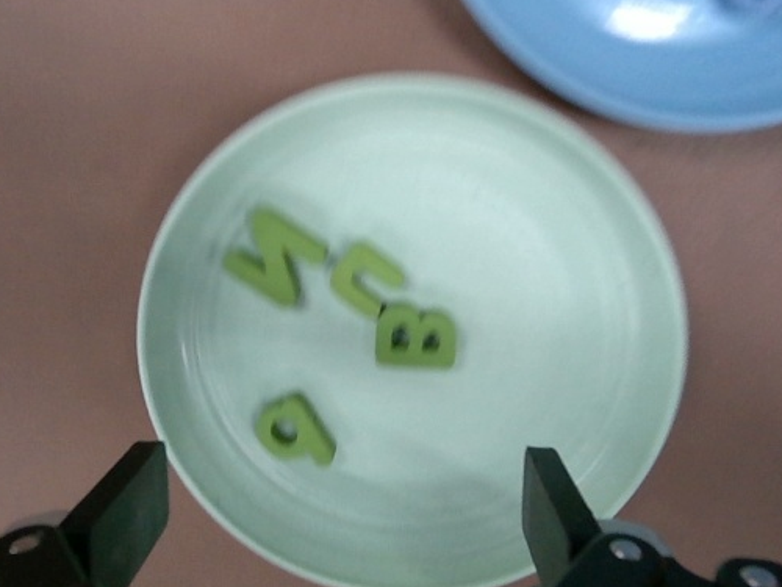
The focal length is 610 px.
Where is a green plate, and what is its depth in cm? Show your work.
Location: (568, 257)
Endpoints: (190, 489), (630, 179)
Apparent size = √((630 − 190)² + (489 − 179)²) = 538 px
Physical size ≈ 19.2 cm
Distance = focal length × physical size / apparent size = 610 × 19.2 / 538 = 21.8 cm
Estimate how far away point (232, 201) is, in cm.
22.0
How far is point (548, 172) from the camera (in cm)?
21.8
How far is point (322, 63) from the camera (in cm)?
22.3
